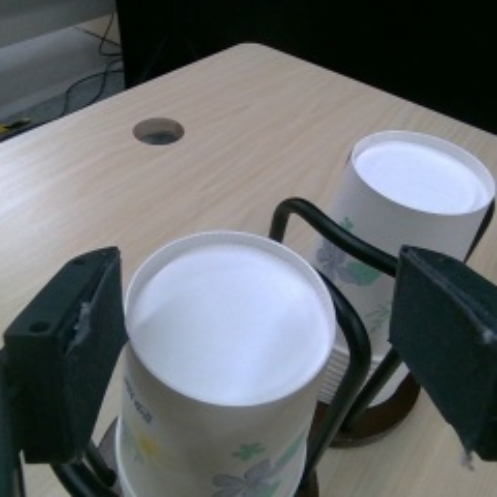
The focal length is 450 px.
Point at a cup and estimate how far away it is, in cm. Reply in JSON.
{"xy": [228, 311], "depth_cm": 9.5}
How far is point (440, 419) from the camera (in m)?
0.250
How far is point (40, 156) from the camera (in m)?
0.396
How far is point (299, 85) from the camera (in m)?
0.525
